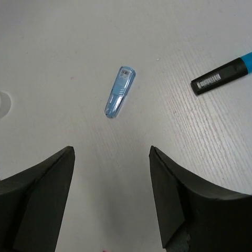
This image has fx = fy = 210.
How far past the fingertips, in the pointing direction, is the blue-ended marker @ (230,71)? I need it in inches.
The blue-ended marker @ (230,71): 6.5 inches.
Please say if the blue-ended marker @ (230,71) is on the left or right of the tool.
From what I can see, right.
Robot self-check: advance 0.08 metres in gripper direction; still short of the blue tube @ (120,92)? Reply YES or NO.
YES
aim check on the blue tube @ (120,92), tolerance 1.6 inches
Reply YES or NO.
NO
